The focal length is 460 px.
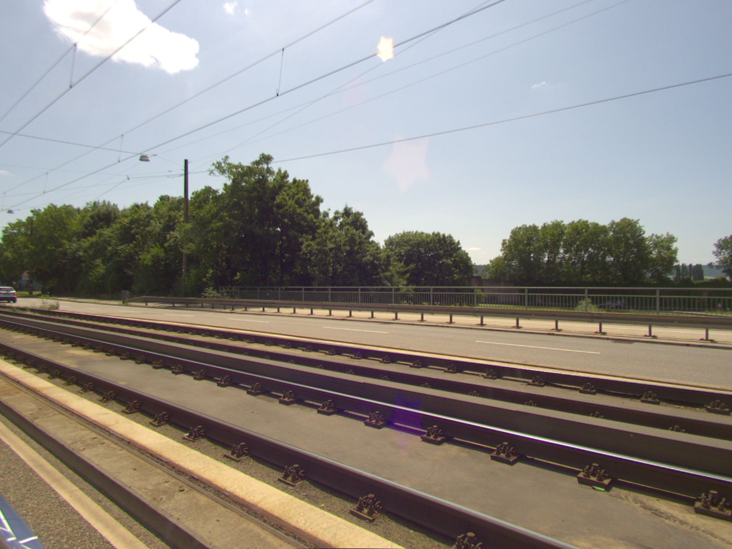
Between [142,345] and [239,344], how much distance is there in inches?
91.6

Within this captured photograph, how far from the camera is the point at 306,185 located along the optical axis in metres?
38.9

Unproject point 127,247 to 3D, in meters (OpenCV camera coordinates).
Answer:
(-27.22, -2.99, 51.43)

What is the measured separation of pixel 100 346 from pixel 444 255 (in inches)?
2634

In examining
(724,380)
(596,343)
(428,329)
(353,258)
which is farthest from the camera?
(353,258)

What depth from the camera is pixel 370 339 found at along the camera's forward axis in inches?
514

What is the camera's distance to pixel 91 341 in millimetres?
11983

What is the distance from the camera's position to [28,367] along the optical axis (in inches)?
316

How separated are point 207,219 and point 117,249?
20.3 metres

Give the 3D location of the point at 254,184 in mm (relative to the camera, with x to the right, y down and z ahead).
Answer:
(-8439, -6585, 34125)

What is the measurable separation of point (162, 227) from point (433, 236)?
140 feet

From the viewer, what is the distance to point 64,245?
226 feet

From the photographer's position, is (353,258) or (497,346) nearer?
(497,346)

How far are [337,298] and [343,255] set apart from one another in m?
5.58

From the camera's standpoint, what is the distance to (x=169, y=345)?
1092 centimetres

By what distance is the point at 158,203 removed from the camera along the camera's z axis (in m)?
62.1

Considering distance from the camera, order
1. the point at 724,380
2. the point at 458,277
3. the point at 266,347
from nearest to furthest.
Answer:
1. the point at 724,380
2. the point at 266,347
3. the point at 458,277

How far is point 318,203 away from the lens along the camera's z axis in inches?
1420

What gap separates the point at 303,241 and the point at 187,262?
12600 mm

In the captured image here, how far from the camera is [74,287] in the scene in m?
71.0

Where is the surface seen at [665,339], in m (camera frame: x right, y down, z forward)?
(8.61, 1.81, 13.40)

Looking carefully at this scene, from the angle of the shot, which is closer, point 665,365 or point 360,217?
point 665,365

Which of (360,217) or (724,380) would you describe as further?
(360,217)
